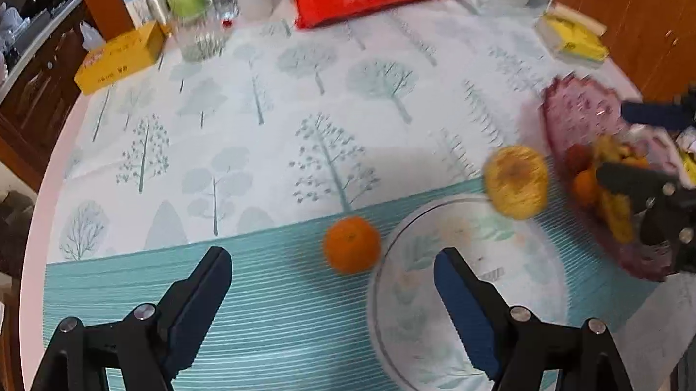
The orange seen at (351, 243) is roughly 4.4 cm across.
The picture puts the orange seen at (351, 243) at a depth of 22.3 cm.
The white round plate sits 20.7 cm from the camera.
